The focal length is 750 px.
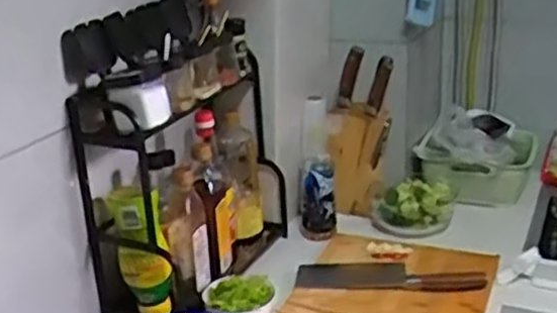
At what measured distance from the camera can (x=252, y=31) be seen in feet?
4.225

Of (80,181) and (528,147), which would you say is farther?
(528,147)

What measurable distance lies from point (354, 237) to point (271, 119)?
0.275 meters

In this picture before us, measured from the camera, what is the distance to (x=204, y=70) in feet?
3.859

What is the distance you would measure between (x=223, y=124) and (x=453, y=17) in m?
0.518

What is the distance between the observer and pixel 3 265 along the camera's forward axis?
996 millimetres

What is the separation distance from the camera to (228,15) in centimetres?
124.1

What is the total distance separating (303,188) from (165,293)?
36.5 centimetres

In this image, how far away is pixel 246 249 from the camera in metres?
1.392

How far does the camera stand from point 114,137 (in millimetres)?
1067

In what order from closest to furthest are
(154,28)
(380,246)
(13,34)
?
(13,34)
(154,28)
(380,246)

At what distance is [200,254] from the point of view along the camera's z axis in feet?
3.893

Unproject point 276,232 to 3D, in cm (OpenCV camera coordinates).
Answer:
(-0.4, 14.7, 143.1)

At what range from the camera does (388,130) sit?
4.778 ft

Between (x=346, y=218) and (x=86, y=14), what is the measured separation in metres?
0.670

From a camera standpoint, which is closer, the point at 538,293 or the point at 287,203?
the point at 538,293

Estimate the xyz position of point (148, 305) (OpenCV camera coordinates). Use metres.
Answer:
(-0.206, 0.236, 1.165)

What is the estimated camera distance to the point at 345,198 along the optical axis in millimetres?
1477

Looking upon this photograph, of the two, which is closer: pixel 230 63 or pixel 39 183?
pixel 39 183

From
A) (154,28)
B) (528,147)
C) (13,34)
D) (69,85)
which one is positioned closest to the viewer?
(13,34)

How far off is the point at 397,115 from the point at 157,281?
577 mm

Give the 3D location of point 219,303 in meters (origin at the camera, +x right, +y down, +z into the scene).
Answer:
(-0.091, 0.228, 1.148)

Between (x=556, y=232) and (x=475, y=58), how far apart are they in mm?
390
